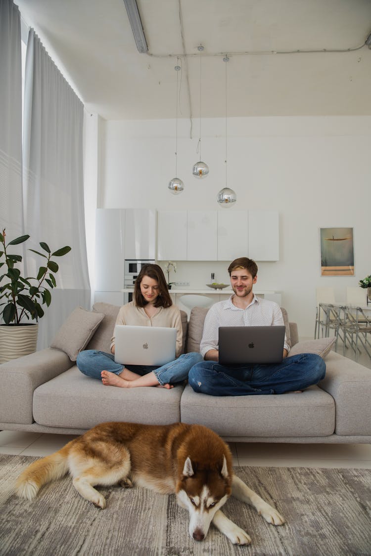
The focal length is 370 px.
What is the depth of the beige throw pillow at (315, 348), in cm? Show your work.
Edge pixels: (289, 351), (332, 347)
Physical size ≈ 26.2 cm
Apparent size = sqrt((332 - 289)^2 + (351 - 347)^2) = 43 px
Depth = focal length * physical size / apparent size = 370 * 26.2 / 43 = 225.4 cm
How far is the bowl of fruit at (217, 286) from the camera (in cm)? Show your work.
Edge pixels: (206, 284), (226, 287)
Physical size ≈ 32.6 cm
Apparent size = sqrt((226 - 206)^2 + (287 - 284)^2) = 20 px
Depth = focal length * physical size / apparent size = 370 * 32.6 / 20 = 603.1 cm
